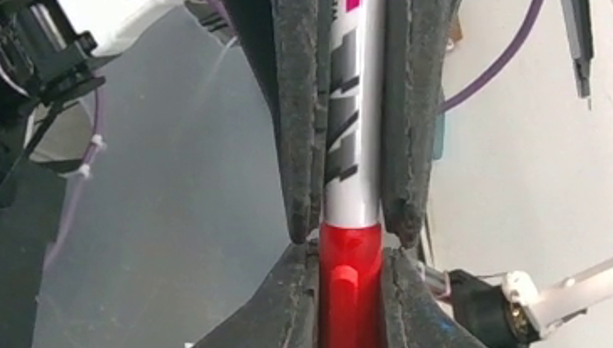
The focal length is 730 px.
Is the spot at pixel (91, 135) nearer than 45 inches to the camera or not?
Yes
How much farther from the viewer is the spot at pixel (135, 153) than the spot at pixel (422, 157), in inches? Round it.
Approx. 25 inches
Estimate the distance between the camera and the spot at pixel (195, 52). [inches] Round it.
Approx. 34 inches
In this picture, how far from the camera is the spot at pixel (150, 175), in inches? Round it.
Approx. 29 inches
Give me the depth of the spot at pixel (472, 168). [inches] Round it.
Approx. 98 inches
